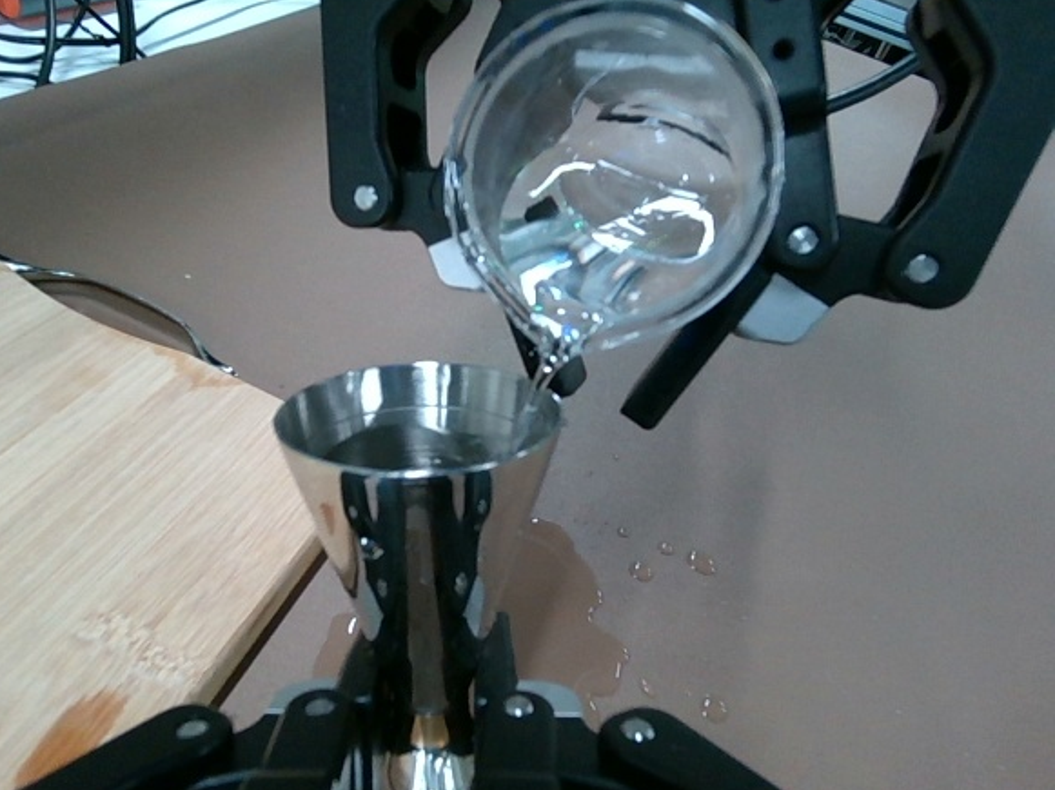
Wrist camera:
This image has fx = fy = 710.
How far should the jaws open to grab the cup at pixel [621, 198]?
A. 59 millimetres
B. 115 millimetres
A
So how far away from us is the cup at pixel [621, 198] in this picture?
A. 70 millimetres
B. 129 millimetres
B
